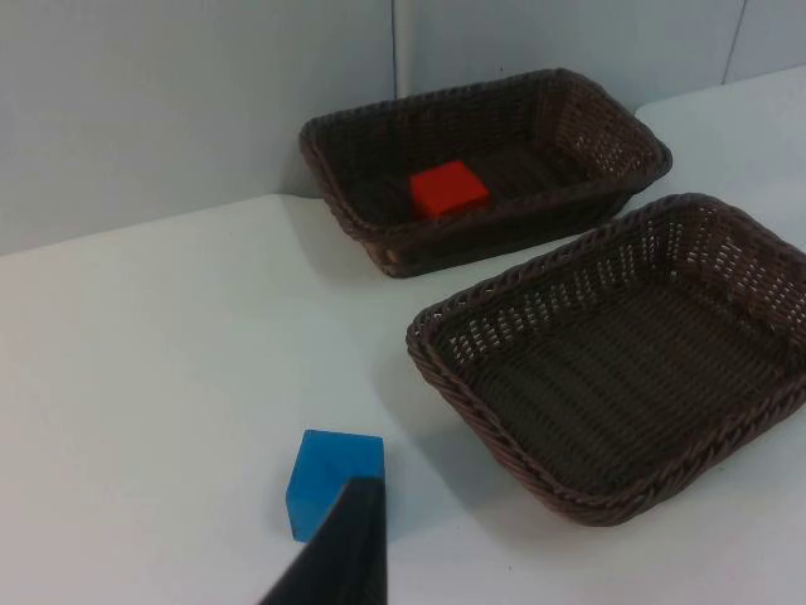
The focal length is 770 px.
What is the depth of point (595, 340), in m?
0.576
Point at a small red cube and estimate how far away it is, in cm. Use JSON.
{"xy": [443, 189], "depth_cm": 63.3}
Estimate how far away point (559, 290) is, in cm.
57.6
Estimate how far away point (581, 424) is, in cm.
51.9
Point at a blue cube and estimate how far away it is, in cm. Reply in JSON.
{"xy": [331, 459], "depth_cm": 45.5}
